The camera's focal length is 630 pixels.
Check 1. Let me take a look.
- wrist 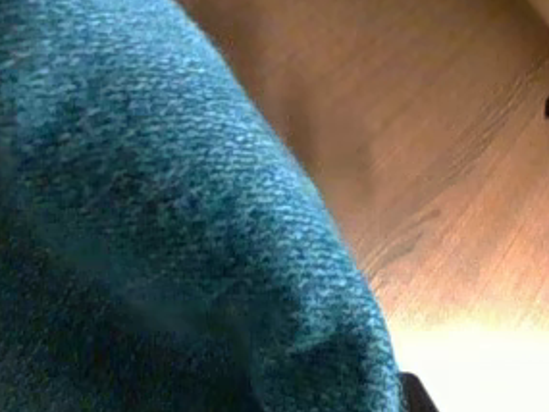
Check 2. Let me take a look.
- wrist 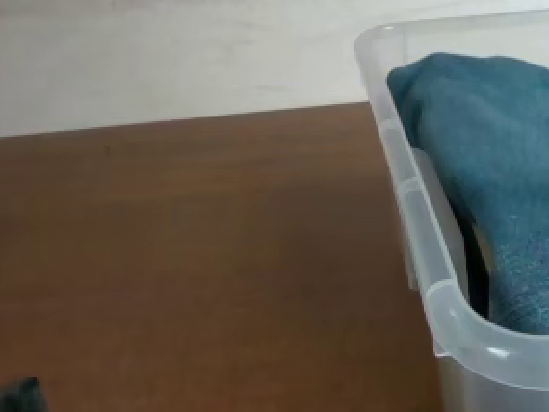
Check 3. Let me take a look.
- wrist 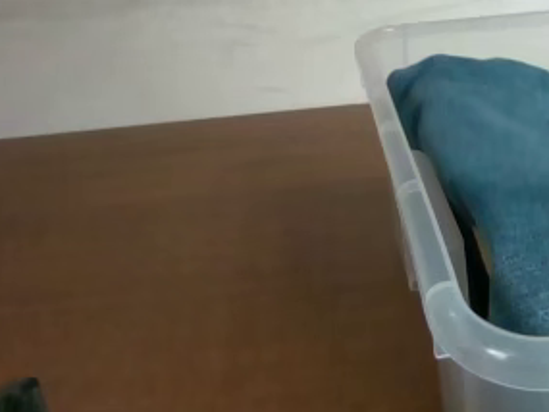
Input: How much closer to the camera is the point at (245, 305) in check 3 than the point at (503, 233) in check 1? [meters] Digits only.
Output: 0.182
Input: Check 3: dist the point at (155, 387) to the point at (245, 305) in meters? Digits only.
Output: 0.073
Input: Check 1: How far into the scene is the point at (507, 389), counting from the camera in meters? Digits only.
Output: 0.505
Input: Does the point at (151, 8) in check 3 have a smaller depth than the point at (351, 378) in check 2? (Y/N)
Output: N
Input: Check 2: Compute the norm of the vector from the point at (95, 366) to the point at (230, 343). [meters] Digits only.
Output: 0.075
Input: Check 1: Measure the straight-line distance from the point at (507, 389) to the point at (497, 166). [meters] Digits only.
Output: 0.219
